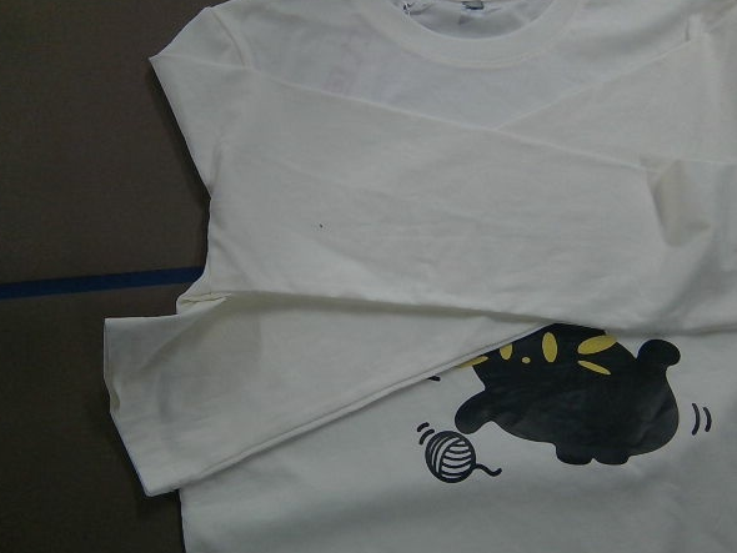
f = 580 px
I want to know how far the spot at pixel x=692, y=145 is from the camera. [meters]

0.45

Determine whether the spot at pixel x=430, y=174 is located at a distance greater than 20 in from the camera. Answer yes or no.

No

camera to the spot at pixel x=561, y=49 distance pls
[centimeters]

45

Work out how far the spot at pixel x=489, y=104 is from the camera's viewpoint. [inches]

17

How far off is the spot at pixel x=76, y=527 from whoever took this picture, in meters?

0.32

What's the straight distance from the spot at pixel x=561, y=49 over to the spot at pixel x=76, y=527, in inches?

18

